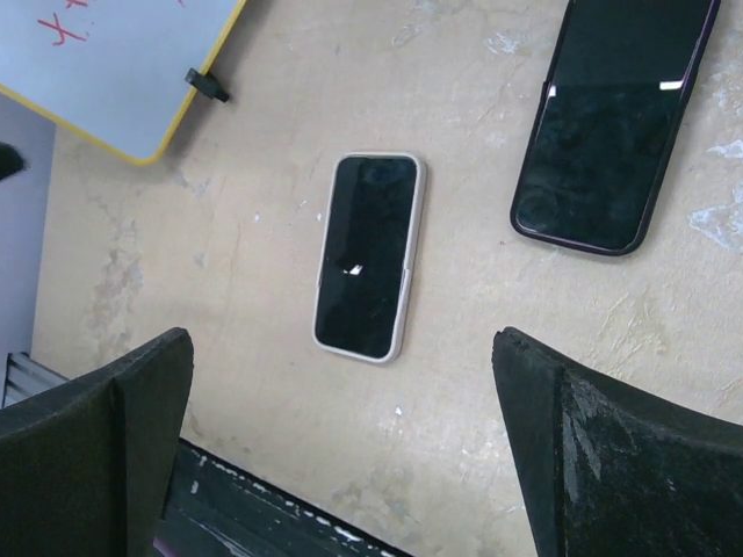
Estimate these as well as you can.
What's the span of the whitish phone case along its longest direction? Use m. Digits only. 0.15
